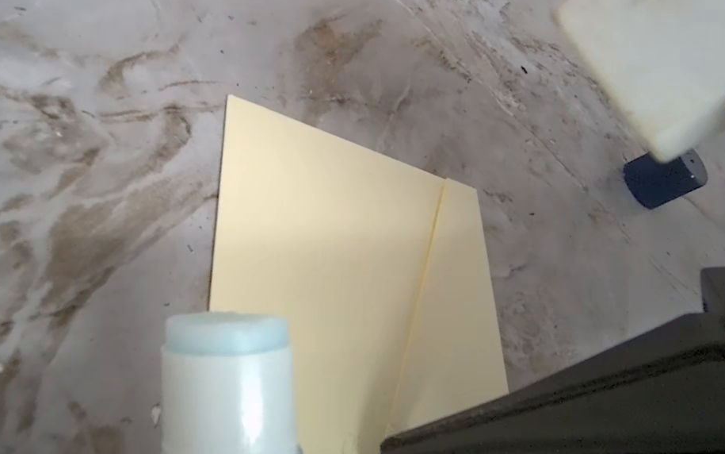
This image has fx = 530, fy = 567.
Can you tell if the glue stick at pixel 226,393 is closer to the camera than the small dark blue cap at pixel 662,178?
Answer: yes
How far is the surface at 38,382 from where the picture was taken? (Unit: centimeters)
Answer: about 10.5 centimetres
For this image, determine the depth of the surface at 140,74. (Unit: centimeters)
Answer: about 15.2 centimetres
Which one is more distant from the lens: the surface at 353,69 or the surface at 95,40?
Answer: the surface at 353,69
